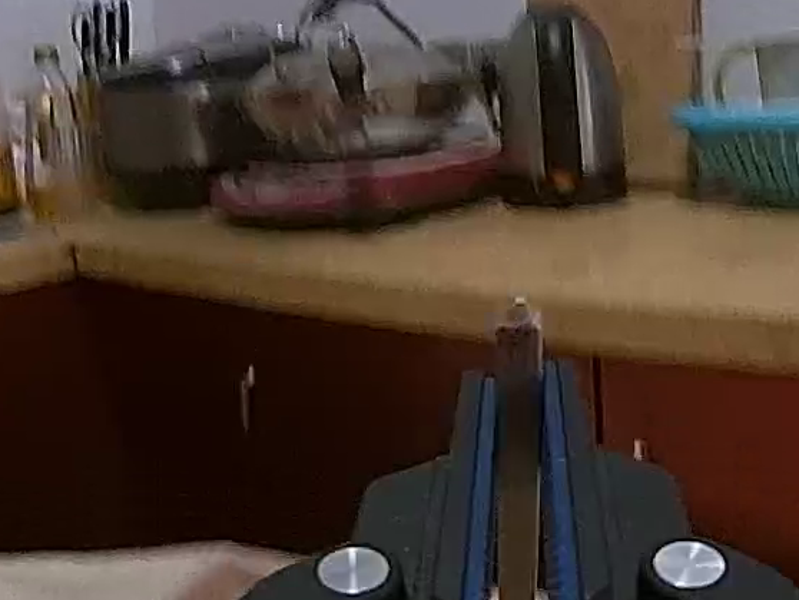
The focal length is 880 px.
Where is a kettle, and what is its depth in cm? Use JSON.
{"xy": [559, 82], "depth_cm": 95.8}
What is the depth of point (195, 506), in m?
0.977
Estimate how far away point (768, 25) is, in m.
1.108
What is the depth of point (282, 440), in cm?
86.2
